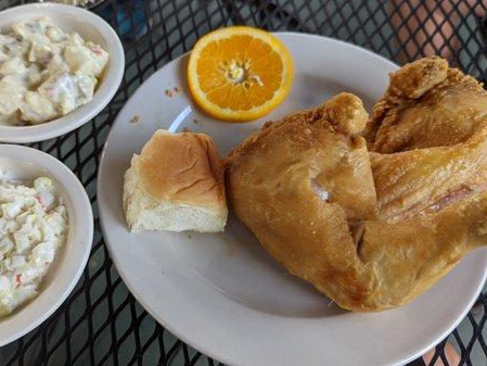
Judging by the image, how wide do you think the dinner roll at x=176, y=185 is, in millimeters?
approx. 68 mm

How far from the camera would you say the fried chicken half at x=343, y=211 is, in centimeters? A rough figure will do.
approx. 47 cm

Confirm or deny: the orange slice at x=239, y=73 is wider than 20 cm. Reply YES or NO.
NO

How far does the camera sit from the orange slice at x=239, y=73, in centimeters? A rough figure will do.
approx. 56 cm

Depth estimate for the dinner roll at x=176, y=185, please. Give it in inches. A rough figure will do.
approx. 19 in

